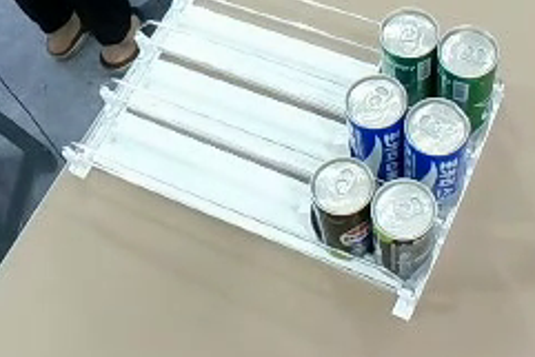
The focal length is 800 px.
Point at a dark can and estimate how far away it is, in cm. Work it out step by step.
Position in the image: (345, 182)
Edge pixels: (314, 207), (369, 207)
Size in the image = 369 - 314 = 55 px
True size ≈ 4.4 cm
Distance = focal length · true size / size in the image = 800 · 4.4 / 55 = 64.0 cm
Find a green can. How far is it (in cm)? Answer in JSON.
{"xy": [467, 47], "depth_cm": 64.1}
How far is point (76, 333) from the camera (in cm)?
75.5
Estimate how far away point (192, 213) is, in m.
0.787
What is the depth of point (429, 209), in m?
0.609
